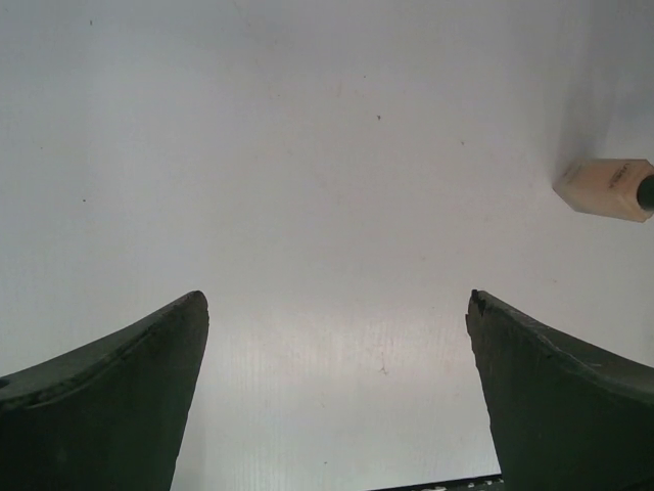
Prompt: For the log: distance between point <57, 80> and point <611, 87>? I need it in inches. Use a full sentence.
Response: Measured point to point, point <57, 80> and point <611, 87> are 15.3 in apart.

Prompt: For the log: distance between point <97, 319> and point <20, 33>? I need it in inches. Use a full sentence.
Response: Measured point to point, point <97, 319> and point <20, 33> are 7.0 in apart.

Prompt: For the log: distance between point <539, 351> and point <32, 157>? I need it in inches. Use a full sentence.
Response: Measured point to point, point <539, 351> and point <32, 157> are 11.6 in apart.

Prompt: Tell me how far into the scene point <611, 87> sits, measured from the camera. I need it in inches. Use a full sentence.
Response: Looking through the camera, point <611, 87> is about 13.2 in away.

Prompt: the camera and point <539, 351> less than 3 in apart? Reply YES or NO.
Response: NO

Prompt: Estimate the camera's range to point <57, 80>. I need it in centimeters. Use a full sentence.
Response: The distance from the camera to point <57, 80> is 26.3 cm.

